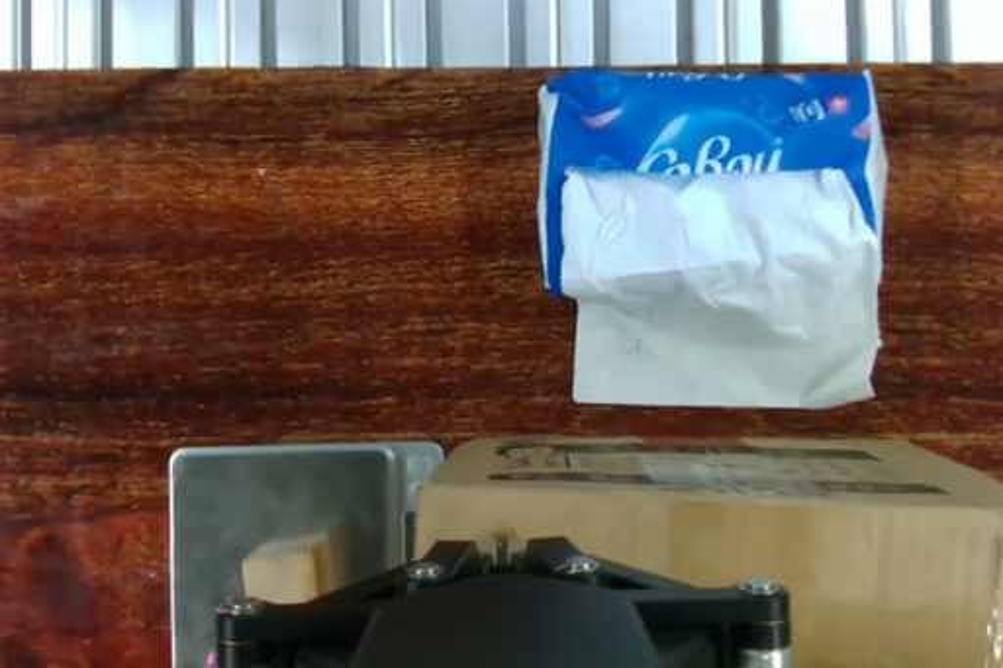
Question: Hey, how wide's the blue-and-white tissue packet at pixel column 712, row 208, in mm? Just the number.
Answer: 140

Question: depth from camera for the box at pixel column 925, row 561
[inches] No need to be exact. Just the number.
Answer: 11

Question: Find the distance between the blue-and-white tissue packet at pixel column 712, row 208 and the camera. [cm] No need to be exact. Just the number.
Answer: 37

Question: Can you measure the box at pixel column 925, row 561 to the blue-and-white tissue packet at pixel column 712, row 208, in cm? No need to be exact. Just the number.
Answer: 16

